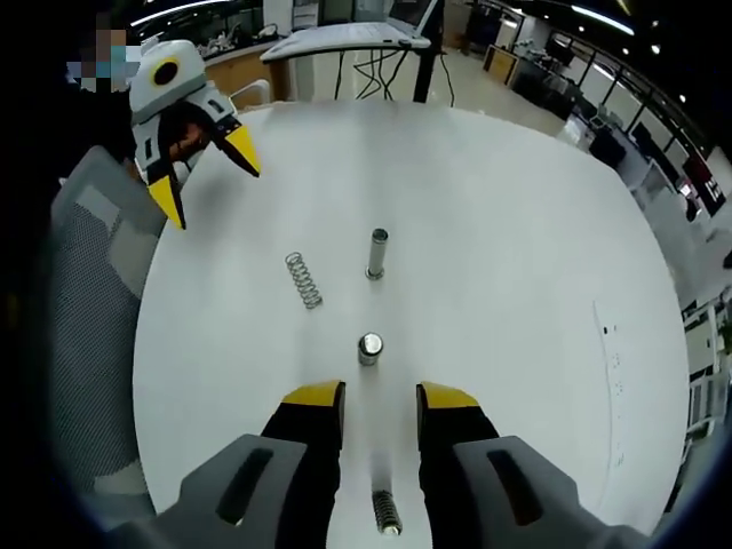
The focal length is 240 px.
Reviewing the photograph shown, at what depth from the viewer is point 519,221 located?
0.27 meters

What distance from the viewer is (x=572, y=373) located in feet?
0.62

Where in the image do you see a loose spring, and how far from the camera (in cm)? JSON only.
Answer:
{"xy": [303, 280], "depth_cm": 21.1}

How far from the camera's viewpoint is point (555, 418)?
0.17 meters

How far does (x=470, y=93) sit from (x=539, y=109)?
172.1 cm

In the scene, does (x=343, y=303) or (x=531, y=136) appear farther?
(x=531, y=136)

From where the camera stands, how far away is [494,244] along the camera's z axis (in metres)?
0.25

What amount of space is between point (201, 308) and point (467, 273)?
26.4 cm

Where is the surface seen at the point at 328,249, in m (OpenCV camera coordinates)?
(-0.045, -0.029, 0.228)

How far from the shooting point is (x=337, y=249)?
0.750ft

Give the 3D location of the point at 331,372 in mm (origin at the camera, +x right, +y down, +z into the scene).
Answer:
(-36, 73, 181)

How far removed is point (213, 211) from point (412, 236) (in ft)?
0.79

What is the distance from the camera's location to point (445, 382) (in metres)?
0.18

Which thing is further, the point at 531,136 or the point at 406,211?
the point at 531,136

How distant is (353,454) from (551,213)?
396 millimetres

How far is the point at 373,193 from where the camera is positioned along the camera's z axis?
10.39 inches

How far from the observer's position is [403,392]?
178mm
